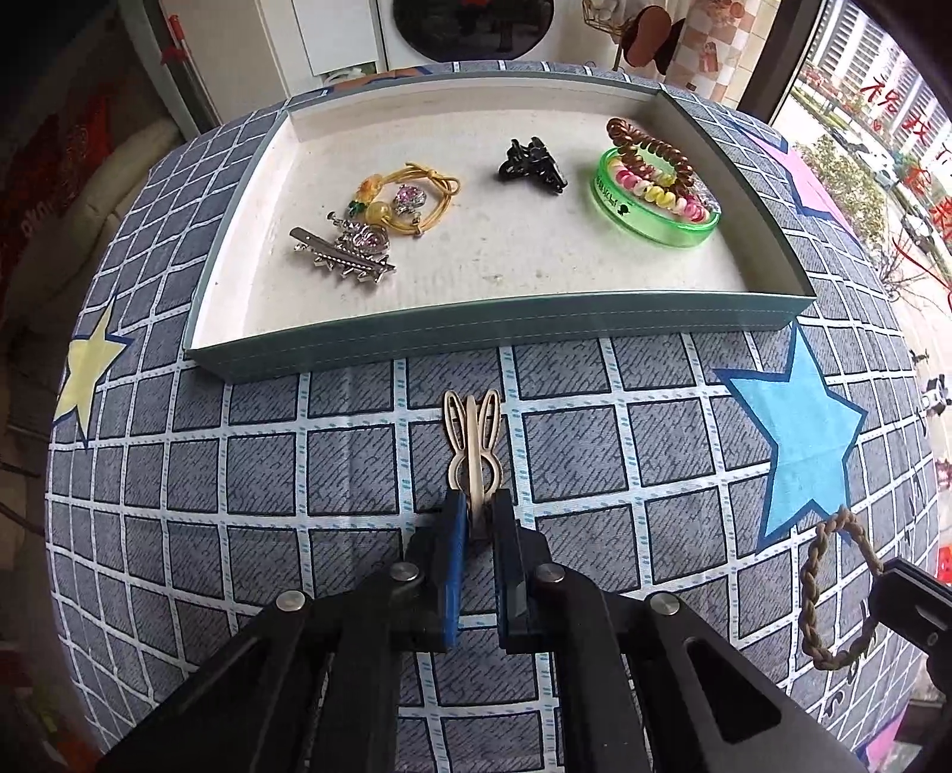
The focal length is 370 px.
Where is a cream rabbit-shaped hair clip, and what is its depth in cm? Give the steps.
Pixel: (470, 422)
Edges: (471, 395), (473, 538)
Size in the image = sqrt((473 - 471)^2 + (538 - 395)^2) = 143 px
Physical size ≈ 5.4 cm
Distance = focal length * physical size / size in the image = 370 * 5.4 / 143 = 14.0 cm
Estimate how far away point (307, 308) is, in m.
0.153
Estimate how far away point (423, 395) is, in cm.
14.2
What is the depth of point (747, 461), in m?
0.132
